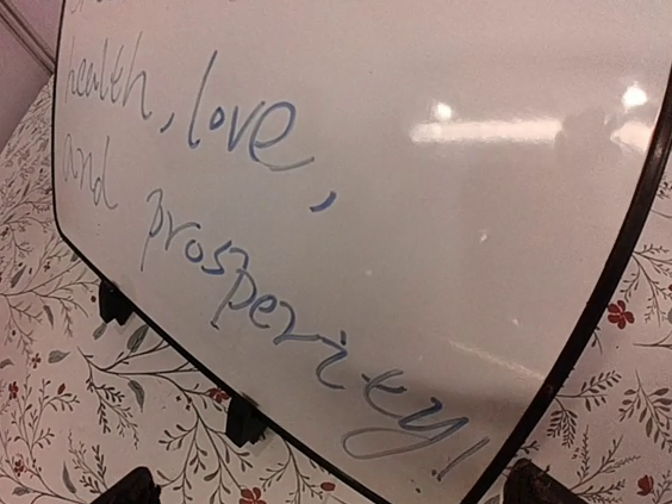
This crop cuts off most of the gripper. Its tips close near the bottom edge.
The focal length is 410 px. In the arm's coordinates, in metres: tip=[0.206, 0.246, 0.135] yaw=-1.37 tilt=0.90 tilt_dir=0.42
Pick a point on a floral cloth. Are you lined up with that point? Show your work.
Floral cloth: at (60, 399)
Where the gripper would land if it went straight down: (381, 476)
Gap right in the picture ≈ -0.272 m
Gap up in the picture ≈ 0.043 m
Picture right, in the arm's axes = (cos(yaw), sin(yaw)) = (cos(-1.37), sin(-1.37)) = (0.199, -0.980)
Picture up, in the arm's axes = (-sin(yaw), cos(yaw)) = (0.980, 0.199)
Move = gap right · picture right + gap up · picture up = -0.272 · (0.199, -0.980) + 0.043 · (0.980, 0.199) = (-0.012, 0.275) m
Goal = tip + move = (0.206, 0.246) + (-0.012, 0.275) = (0.194, 0.521) m
Distance to move = √((-0.012)² + 0.275²) = 0.275 m
Lined up (within 0.02 m)? 0.275 ≥ 0.02, so no
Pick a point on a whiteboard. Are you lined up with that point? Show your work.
Whiteboard: at (362, 203)
Where the gripper would land if it went straight down: (381, 476)
Gap right in the picture ≈ 0.010 m (as if seen from straight overhead; perspective puts the point's pixel left of the landing spot)
Gap up in the picture ≈ 0.091 m
Picture right, in the arm's axes = (cos(yaw), sin(yaw)) = (cos(-1.37), sin(-1.37)) = (0.199, -0.980)
Picture up, in the arm's axes = (-sin(yaw), cos(yaw)) = (0.980, 0.199)
Move = gap right · picture right + gap up · picture up = 0.010 · (0.199, -0.980) + 0.091 · (0.980, 0.199) = (0.091, 0.008) m
Goal = tip + move = (0.206, 0.246) + (0.091, 0.008) = (0.297, 0.254) m
Distance to move = √(0.091² + 0.008²) = 0.091 m
Lined up (within 0.02 m)? 0.091 ≥ 0.02, so no
